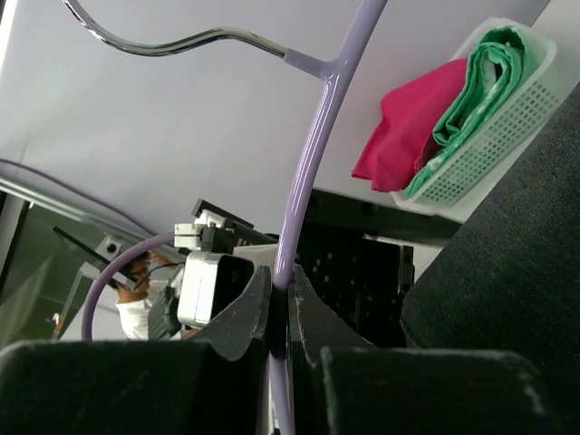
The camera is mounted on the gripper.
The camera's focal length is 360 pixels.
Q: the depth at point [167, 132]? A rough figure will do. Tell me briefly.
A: Estimated at 831 millimetres.
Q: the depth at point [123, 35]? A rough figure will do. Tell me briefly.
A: Estimated at 734 millimetres.
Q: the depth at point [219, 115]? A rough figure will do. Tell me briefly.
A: Estimated at 825 millimetres.
